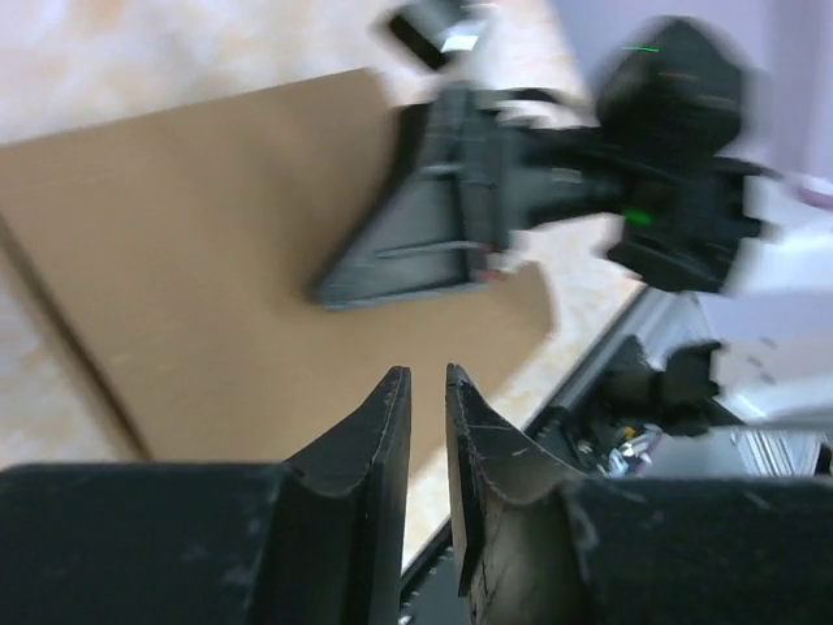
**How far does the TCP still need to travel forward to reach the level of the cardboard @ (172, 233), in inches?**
4.2 in

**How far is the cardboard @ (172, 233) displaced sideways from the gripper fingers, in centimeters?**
left: 12.5 cm

